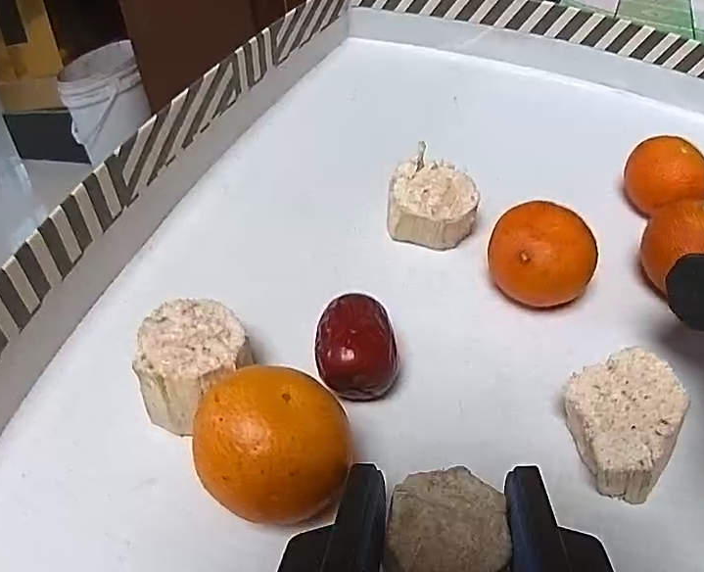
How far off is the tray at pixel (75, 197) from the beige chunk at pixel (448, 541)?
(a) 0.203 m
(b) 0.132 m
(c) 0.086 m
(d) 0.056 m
b
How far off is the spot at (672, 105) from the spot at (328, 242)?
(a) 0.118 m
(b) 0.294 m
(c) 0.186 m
c
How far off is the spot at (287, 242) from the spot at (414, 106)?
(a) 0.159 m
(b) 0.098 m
b
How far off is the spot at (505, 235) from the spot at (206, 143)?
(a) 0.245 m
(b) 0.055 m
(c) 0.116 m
c
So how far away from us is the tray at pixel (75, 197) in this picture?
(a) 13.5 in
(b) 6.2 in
b
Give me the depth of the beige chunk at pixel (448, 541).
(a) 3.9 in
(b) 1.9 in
a
